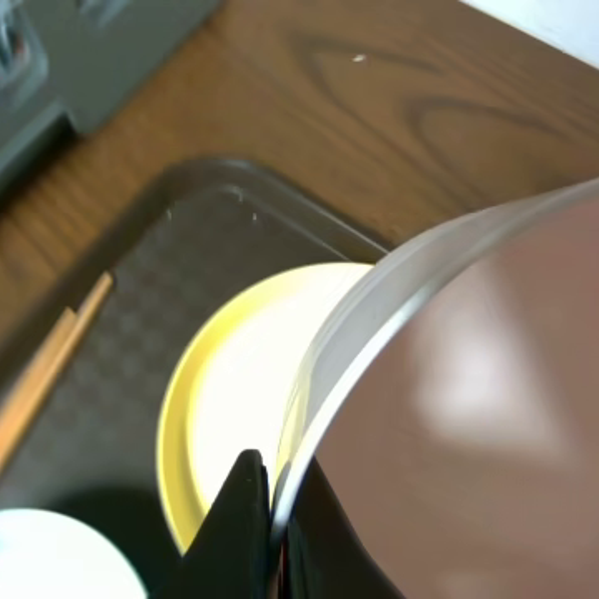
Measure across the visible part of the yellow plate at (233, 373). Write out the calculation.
Actual span ≈ 14.6 cm
Edges: (174, 538), (294, 269)
Span in pixels = sqrt((294 - 174)^2 + (538 - 269)^2) = 295 px
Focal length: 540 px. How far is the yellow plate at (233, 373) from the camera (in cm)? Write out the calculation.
Distance = focal length * actual span / span in pixels = 540 * 14.6 / 295 = 26.7 cm
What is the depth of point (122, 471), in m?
0.273
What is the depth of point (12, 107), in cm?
29.2
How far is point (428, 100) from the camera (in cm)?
35.6
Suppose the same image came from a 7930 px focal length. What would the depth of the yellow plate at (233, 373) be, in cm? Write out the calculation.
Distance = focal length * actual span / span in pixels = 7930 * 14.6 / 295 = 392.5 cm
